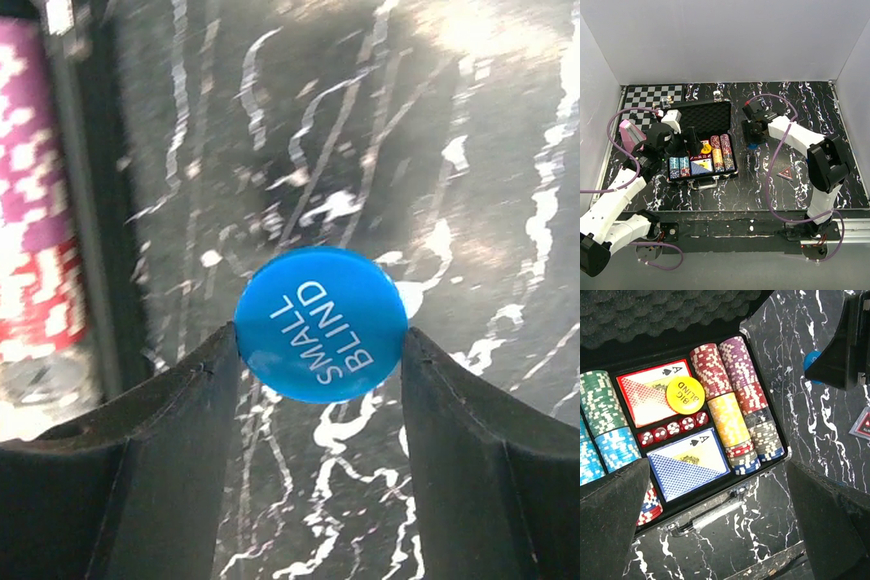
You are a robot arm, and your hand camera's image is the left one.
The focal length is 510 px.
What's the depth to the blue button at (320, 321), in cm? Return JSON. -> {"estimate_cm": 14.1}
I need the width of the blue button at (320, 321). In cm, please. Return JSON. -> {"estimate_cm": 4.9}
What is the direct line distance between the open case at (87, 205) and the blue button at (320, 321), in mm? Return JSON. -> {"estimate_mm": 85}
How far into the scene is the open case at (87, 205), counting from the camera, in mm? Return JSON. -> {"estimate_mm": 161}
